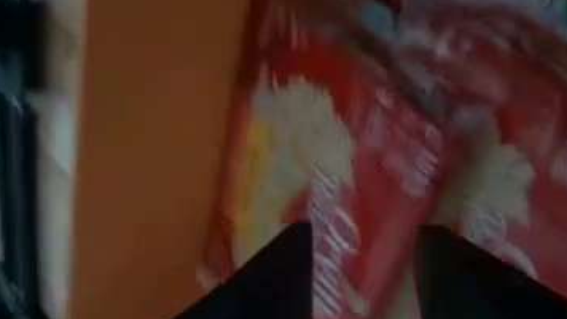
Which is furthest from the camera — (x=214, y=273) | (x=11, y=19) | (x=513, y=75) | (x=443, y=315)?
(x=11, y=19)

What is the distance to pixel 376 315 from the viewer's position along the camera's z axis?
0.20 meters

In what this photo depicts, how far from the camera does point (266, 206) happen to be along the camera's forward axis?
0.22m

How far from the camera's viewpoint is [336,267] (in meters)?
0.19

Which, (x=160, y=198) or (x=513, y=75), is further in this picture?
(x=160, y=198)

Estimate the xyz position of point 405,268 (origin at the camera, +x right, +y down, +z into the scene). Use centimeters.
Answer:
(4.4, 3.9, 18.2)

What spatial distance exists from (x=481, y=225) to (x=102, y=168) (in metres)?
0.15

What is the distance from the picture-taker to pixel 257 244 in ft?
0.77

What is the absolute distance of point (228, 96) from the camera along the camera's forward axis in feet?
0.74

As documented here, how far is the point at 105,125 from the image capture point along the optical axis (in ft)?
0.66

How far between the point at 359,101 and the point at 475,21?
4.4 cm

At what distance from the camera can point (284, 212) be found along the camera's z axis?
21.1cm

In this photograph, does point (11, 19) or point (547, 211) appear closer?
point (547, 211)

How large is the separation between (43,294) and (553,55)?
66.1cm

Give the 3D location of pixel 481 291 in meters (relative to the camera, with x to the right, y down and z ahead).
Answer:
(0.028, 0.019, 0.071)

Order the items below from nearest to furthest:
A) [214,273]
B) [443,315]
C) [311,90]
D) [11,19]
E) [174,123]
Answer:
[443,315]
[311,90]
[174,123]
[214,273]
[11,19]

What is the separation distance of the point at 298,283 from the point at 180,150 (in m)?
0.16

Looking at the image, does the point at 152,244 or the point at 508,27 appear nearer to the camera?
the point at 508,27

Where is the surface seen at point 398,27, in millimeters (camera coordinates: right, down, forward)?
(38, -43, 167)

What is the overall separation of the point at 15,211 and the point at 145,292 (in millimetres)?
412

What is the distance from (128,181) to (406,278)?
123mm

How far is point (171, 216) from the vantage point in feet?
0.83

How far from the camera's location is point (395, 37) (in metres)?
0.17
